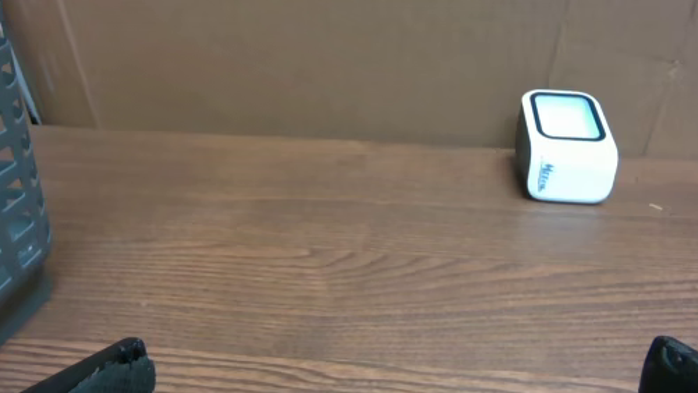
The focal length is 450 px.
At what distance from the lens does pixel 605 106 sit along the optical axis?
0.567 metres

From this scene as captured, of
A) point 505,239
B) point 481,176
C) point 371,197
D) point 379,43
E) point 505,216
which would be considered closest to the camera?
point 505,239

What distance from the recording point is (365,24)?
1.871ft

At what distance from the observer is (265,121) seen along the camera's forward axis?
66.3 centimetres

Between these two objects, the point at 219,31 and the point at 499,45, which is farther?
the point at 219,31

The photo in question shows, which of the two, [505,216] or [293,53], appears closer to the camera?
[505,216]

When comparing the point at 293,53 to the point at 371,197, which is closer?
the point at 371,197

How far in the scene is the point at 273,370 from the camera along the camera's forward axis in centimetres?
29.7

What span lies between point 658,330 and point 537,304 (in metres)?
0.087

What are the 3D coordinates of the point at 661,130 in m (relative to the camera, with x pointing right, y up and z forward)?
(0.411, 0.087, 0.572)

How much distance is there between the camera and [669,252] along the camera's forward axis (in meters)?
0.399

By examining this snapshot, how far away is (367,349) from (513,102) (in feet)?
1.348

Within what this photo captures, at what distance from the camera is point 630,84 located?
550 mm

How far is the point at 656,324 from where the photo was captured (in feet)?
1.065

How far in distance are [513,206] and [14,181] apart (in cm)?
42.8

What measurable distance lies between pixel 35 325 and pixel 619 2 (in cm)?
65.0

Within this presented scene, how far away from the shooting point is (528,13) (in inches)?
20.83

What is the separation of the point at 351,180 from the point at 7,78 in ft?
1.062

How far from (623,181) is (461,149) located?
198mm

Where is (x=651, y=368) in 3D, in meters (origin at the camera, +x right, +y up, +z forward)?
(0.059, -0.033, 0.084)

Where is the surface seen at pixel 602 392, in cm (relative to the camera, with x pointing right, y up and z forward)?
(16.1, -12.5, 27.6)

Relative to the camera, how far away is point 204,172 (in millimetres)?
548

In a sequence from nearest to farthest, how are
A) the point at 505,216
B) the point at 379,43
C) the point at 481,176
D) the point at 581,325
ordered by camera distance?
the point at 581,325 < the point at 505,216 < the point at 481,176 < the point at 379,43
